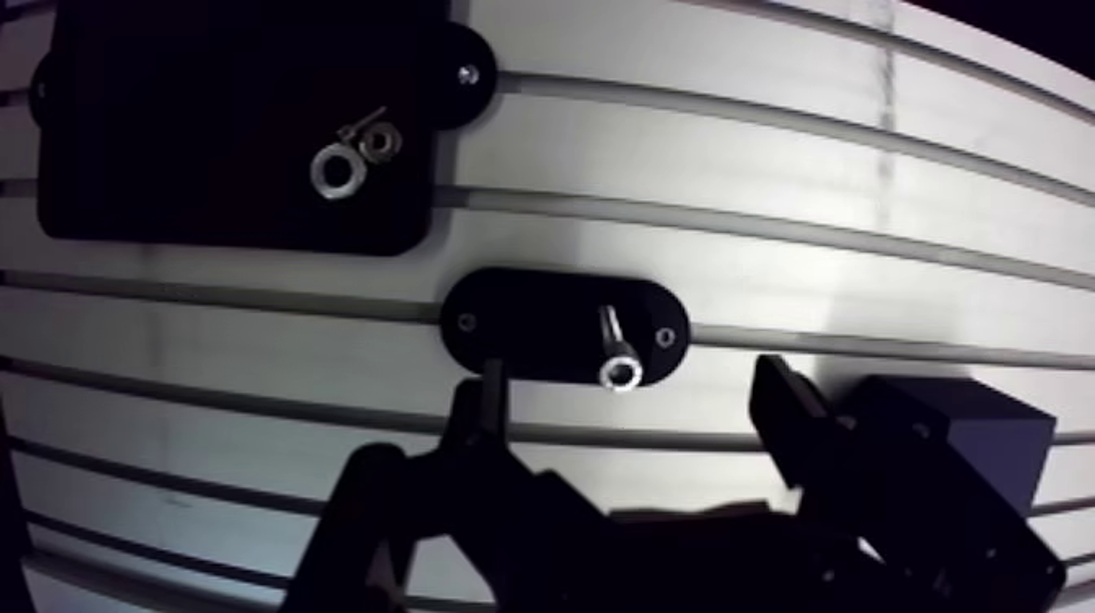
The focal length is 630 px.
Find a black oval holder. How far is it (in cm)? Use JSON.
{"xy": [530, 321], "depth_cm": 25.2}
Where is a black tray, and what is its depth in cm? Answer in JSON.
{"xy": [196, 116], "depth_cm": 24.1}
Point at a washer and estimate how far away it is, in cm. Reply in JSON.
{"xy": [338, 168], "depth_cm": 24.7}
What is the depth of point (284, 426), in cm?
27.4
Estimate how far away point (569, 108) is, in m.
0.251
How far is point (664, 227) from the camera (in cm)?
26.0
